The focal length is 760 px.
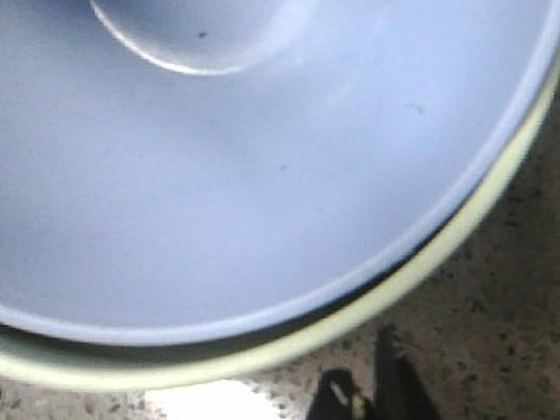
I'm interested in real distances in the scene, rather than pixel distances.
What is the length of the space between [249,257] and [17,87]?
6.1cm

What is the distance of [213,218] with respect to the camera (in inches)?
5.43

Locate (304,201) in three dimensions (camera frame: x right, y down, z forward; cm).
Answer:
(0.4, -0.1, 13.3)

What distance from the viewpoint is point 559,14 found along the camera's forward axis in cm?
10.7

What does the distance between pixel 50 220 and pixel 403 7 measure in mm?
74

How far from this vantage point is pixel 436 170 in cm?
11.8

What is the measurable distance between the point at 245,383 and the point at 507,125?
0.085 meters

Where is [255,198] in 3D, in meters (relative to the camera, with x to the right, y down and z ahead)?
(-0.004, -0.002, 0.139)

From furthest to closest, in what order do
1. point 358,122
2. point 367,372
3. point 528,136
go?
1. point 367,372
2. point 358,122
3. point 528,136

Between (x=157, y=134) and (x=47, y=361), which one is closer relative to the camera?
(x=47, y=361)

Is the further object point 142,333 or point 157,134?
point 157,134

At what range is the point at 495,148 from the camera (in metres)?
0.111

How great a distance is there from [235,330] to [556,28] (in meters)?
0.064

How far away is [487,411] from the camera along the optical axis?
0.155 metres

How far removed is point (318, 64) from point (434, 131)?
0.133 ft

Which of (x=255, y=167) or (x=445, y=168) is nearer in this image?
(x=445, y=168)

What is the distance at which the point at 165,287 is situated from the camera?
0.127m

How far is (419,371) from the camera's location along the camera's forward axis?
0.525 ft

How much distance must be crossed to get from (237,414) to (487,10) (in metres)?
0.097

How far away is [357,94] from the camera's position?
0.144 meters

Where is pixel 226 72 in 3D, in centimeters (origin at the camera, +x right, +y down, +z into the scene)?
(-1.1, -2.9, 16.4)

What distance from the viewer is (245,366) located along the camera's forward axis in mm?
110

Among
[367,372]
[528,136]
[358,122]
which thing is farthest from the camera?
[367,372]
